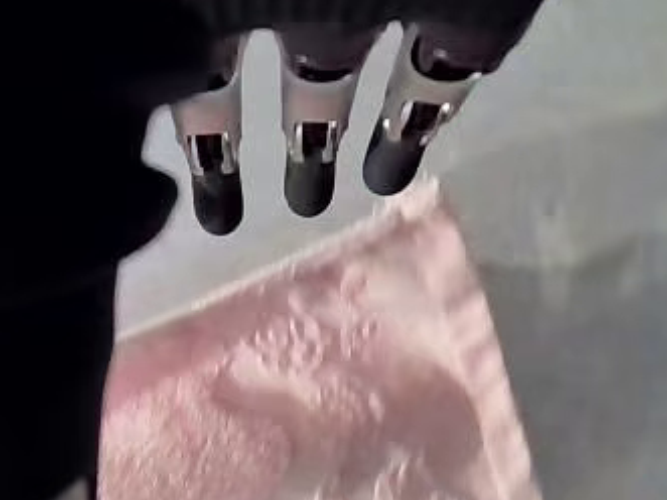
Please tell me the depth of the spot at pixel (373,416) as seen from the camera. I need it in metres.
Around 0.291 metres
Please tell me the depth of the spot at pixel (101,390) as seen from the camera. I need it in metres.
Around 0.062 metres
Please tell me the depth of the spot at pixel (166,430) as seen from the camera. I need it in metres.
Around 0.261 metres
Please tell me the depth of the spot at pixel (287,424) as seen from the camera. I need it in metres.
Around 0.280 metres
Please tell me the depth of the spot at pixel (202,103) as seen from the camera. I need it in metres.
Around 0.132 metres
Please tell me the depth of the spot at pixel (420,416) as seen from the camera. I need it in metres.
Around 0.297 metres
